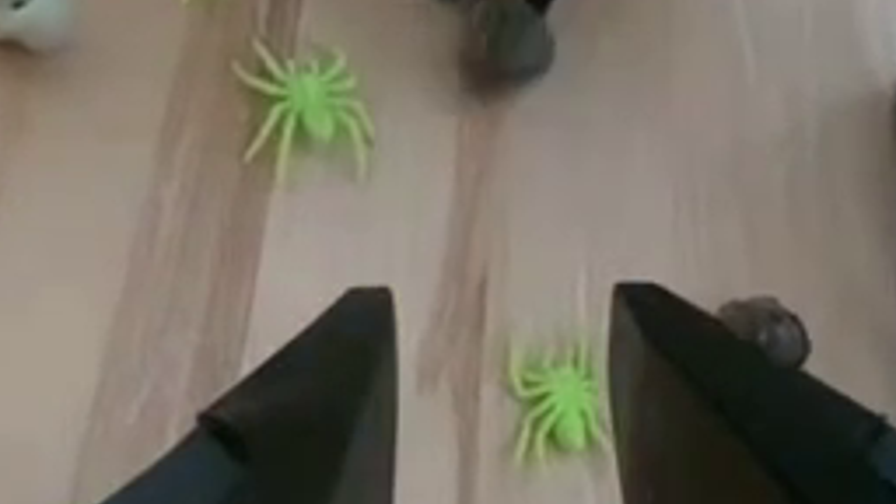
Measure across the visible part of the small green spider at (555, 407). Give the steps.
True size ≈ 1.8 cm
Opposite edges: (549, 359), (562, 453)
Size in the image = √((562 - 549)² + (453 - 359)²) = 95 px
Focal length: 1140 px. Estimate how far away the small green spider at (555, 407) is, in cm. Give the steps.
Distance from the camera = focal length · true size / size in the image = 1140 · 1.8 / 95 = 21.6 cm
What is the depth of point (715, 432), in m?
0.077
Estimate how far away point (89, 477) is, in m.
0.183
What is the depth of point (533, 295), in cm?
23.3
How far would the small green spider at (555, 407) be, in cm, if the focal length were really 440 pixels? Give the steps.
Distance from the camera = focal length · true size / size in the image = 440 · 1.8 / 95 = 8.3 cm
